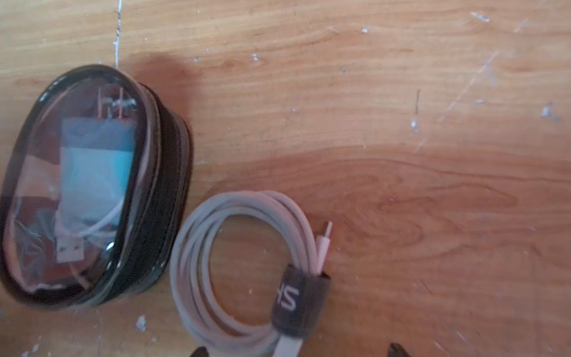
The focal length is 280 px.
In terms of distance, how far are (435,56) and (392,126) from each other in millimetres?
36

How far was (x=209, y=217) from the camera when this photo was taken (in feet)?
0.460

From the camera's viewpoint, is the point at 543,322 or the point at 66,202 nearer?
the point at 543,322

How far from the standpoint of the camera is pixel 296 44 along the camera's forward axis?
0.155 meters

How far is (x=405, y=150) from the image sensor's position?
12.7cm

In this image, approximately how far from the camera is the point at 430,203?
0.392 ft

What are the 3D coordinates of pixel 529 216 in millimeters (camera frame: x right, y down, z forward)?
(98, 14, 108)

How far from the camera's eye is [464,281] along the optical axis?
0.359 feet

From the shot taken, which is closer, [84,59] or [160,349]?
[160,349]

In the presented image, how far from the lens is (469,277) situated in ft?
0.358

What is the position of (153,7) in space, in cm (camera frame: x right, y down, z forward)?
(-8.2, -9.9, 19.1)

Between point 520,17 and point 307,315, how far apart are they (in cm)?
15.2

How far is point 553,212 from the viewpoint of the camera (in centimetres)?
10.6

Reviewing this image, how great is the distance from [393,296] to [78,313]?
0.559 feet

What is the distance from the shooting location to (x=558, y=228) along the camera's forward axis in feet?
0.341

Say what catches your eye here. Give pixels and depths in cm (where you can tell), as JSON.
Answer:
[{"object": "coiled white cable", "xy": [244, 268]}, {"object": "packed pouch", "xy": [92, 184], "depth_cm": 13.6}]

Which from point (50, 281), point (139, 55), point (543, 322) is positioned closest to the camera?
point (543, 322)

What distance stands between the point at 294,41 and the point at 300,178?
0.070 meters
